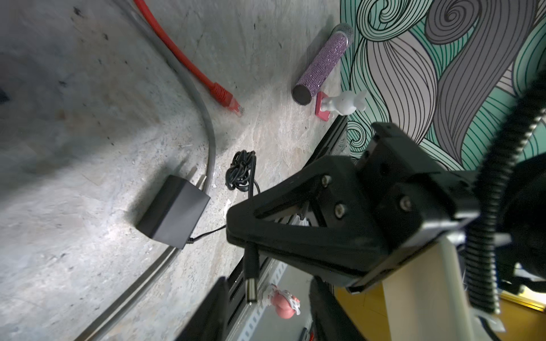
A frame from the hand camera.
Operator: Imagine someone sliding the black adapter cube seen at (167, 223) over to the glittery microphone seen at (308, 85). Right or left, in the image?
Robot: right
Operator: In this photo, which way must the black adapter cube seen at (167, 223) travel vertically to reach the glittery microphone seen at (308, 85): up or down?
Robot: up
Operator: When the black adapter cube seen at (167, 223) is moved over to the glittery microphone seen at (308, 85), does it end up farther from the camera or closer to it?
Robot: farther
